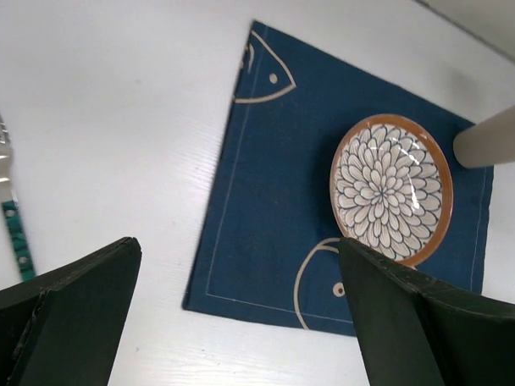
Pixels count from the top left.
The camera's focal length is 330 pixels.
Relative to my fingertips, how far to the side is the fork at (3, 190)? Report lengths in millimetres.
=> Just about 232 mm left.
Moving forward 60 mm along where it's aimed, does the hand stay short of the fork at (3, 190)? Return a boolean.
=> true
